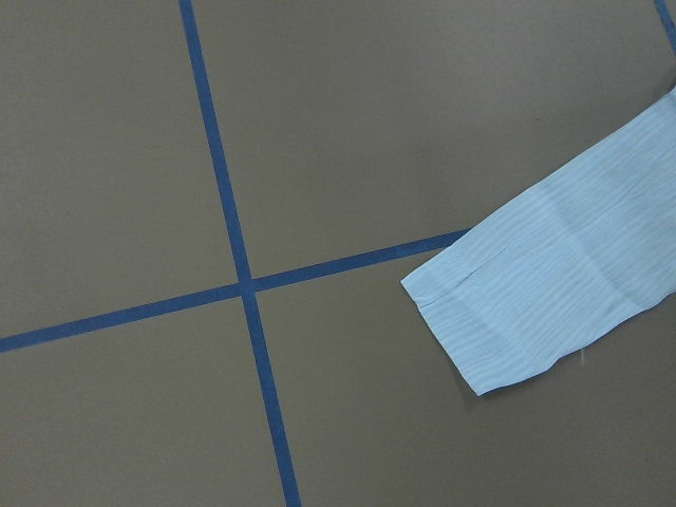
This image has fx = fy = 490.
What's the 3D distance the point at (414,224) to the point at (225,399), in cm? Just about 18.9 centimeters.
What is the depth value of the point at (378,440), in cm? 34.7 centimeters, roughly.
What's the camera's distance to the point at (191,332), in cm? Estimated at 35.3 centimeters.
